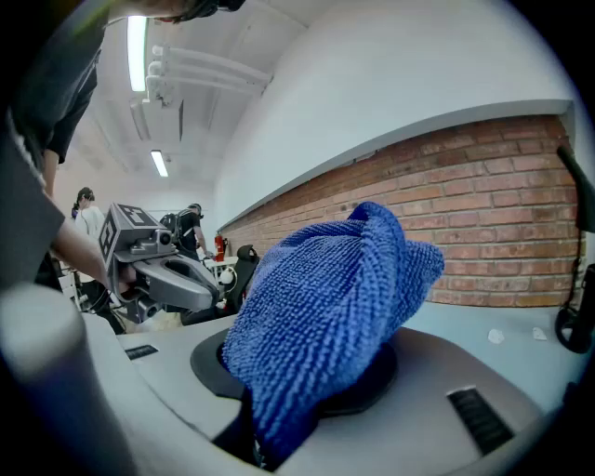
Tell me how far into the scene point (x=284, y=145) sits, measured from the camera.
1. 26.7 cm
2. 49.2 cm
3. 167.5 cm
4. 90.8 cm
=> 4.
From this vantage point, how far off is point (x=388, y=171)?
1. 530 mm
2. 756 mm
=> 1.
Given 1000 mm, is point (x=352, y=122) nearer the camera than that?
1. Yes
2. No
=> 1.
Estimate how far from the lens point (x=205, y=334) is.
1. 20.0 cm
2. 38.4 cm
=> 2.
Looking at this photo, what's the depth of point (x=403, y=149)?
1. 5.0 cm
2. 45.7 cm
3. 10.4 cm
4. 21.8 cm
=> 2.
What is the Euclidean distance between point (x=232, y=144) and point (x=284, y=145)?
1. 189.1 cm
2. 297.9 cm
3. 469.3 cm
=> 1.
